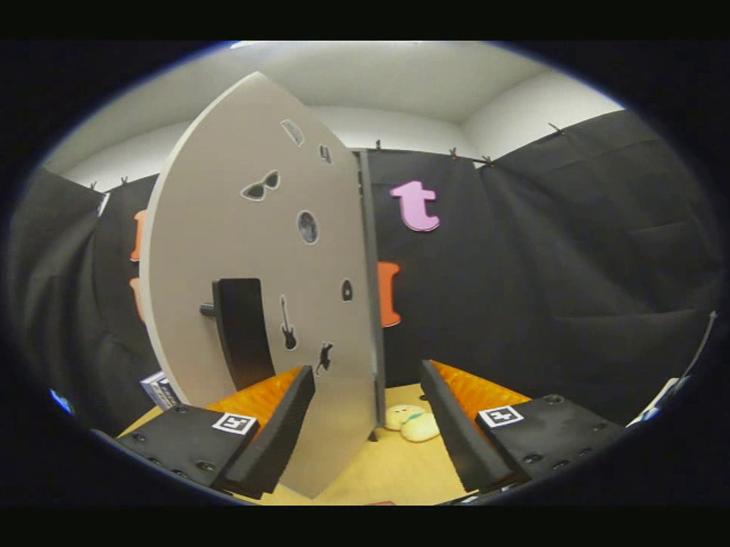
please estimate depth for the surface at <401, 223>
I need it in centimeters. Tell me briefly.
Approximately 97.3cm.
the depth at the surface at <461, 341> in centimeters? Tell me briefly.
97.7cm or so.
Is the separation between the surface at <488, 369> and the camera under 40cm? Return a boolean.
false
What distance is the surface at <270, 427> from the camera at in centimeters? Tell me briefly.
Maybe 8.0cm.
